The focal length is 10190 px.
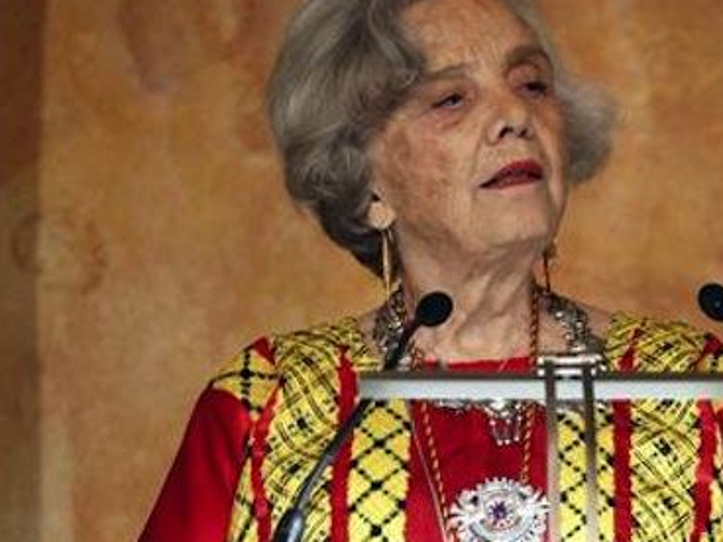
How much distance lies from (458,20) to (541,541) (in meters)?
0.91

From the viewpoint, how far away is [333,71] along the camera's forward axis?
1307cm

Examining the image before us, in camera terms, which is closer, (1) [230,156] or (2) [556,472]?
(2) [556,472]

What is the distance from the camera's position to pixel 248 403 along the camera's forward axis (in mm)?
12651

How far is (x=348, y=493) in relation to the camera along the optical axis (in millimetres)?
12586

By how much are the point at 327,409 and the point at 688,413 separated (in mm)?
454

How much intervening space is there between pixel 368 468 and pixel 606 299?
1809mm

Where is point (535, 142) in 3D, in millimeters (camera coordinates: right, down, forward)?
(219, -162, 12820)

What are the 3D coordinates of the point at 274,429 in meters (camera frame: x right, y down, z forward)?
(-0.11, 0.20, 12.60)

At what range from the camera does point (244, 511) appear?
1243 cm

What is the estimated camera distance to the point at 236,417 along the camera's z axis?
12.6 metres

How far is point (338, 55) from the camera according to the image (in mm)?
13065

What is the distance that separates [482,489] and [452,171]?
506 mm

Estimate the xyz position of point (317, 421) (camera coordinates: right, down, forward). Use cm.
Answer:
(-5, 19, 1260)

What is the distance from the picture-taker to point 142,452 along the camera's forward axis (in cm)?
1430

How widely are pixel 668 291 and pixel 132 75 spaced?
2.69 ft

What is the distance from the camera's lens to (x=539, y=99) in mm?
12937

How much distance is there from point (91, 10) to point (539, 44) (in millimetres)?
1533

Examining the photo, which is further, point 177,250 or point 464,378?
point 177,250

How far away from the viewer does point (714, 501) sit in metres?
12.5
